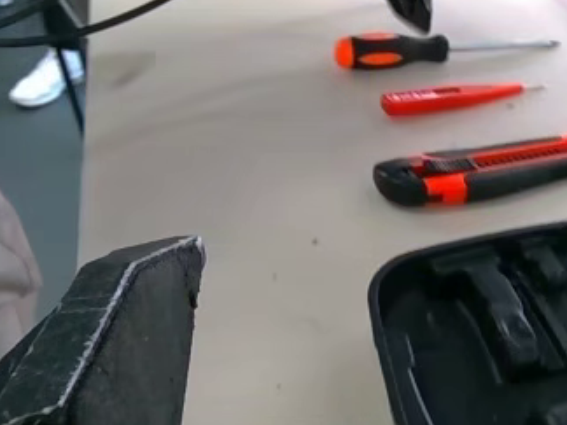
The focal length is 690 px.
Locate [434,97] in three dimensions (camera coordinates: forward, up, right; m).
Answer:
(0.444, 0.075, 0.099)

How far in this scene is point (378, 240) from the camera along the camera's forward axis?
0.361m

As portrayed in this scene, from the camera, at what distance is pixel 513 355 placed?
26.5 cm

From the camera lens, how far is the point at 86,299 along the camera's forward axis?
7.4 centimetres

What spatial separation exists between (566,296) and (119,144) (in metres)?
0.286

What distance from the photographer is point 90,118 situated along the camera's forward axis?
0.477 metres

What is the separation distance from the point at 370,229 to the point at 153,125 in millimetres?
173

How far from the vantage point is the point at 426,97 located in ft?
1.457

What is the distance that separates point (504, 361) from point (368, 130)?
209 mm

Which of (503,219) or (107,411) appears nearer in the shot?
(107,411)

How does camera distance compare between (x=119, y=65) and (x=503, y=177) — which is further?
(x=119, y=65)

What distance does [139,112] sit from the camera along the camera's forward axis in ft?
1.559

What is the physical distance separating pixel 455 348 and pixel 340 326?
0.056 meters

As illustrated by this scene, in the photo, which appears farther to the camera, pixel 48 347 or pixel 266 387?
pixel 266 387

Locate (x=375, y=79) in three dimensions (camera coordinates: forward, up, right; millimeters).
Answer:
(493, 95, 67)

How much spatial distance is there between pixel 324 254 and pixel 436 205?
0.227 ft

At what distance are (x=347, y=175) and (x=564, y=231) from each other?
5.41 inches

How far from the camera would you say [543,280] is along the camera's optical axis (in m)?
0.296

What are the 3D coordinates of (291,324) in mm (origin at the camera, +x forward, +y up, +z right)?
(318, -52, 4)

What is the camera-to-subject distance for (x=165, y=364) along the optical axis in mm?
85

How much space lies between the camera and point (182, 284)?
0.098 metres

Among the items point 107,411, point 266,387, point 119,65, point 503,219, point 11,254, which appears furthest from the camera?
point 11,254

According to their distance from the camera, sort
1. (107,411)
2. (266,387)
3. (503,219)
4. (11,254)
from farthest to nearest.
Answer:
1. (11,254)
2. (503,219)
3. (266,387)
4. (107,411)
